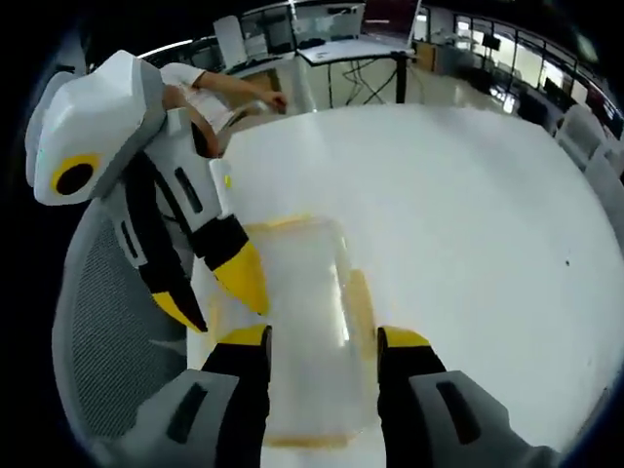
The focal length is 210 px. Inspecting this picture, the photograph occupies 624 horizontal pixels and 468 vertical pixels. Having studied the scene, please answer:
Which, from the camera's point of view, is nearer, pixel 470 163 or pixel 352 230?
pixel 352 230

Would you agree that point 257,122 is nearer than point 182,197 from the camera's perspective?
No

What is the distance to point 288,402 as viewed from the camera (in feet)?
0.495

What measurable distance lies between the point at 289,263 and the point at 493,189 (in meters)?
0.338

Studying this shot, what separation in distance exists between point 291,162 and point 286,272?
19.8cm

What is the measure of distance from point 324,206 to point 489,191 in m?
0.270

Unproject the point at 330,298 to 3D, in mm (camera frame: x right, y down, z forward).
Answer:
(10, 63, 204)

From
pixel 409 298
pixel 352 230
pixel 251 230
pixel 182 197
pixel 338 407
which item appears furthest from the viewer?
pixel 251 230

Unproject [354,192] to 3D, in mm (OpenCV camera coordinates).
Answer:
(46, -60, 273)

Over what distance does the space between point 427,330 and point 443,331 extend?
0.059 feet

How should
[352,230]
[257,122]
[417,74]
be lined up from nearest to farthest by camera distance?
1. [352,230]
2. [257,122]
3. [417,74]

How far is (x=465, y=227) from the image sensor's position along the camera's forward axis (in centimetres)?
21.9

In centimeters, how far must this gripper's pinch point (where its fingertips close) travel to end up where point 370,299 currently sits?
7.9

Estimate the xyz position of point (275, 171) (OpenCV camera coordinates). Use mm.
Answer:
(-75, -110, 326)

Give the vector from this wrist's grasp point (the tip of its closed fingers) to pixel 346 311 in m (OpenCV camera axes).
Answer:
(0.014, 0.019, 0.066)

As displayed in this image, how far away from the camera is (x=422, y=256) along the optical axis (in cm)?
21.0

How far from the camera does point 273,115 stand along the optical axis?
71.5cm

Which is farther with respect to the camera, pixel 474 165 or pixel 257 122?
pixel 257 122

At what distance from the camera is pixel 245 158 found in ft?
1.207

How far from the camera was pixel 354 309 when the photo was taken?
19.4cm

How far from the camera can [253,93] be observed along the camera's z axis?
70.5 centimetres

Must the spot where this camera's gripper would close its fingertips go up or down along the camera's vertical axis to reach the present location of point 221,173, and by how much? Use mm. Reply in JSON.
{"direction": "up", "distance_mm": 88}

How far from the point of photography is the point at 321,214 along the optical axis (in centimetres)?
26.1

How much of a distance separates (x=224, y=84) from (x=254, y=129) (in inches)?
18.98

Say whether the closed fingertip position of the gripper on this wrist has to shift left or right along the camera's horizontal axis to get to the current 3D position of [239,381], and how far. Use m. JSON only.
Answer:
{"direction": "left", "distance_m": 0.037}

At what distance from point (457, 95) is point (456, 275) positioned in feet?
12.022

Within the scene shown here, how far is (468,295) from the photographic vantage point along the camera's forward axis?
0.176 metres
